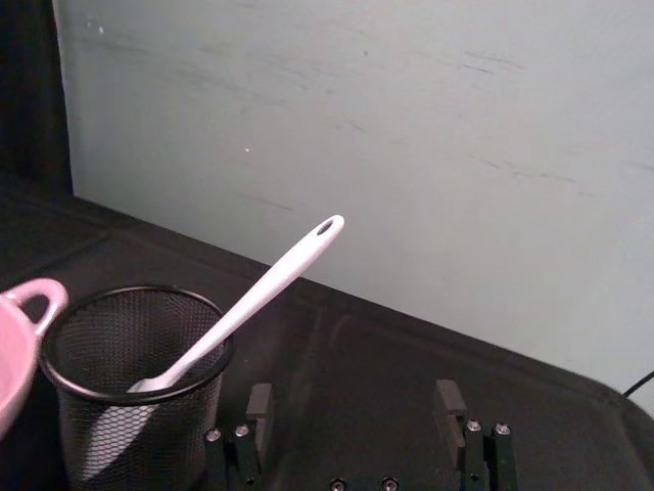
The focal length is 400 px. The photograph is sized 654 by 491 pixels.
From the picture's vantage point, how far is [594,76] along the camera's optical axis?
574 mm

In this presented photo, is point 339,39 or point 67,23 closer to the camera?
point 339,39

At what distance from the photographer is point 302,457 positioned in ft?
0.91

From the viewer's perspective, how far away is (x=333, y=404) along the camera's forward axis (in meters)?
0.32

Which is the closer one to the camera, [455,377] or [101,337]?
[101,337]

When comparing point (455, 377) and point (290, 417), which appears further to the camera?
point (455, 377)

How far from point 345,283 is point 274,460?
1.840ft

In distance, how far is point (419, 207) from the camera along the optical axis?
719 millimetres

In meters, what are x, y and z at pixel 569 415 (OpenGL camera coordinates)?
(0.223, -0.155, -0.365)

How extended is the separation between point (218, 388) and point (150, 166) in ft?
2.43

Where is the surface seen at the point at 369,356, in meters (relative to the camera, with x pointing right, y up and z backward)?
(0.040, -0.103, -0.378)

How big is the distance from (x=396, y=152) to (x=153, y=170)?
50.4 cm

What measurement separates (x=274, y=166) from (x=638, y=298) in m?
0.68

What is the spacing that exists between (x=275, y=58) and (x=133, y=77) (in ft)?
0.98

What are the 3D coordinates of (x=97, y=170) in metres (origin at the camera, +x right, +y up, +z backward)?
(-0.503, 0.167, -0.879)

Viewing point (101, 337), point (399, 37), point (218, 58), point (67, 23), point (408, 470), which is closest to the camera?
point (101, 337)

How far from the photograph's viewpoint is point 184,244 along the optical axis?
1.558 feet

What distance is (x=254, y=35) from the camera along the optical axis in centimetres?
68.0

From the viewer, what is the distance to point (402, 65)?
63.8 cm

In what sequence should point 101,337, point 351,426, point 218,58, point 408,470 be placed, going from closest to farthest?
point 101,337 < point 408,470 < point 351,426 < point 218,58

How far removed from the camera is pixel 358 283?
0.82 meters

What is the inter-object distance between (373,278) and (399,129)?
0.955ft

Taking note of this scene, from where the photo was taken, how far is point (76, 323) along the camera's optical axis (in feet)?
0.66
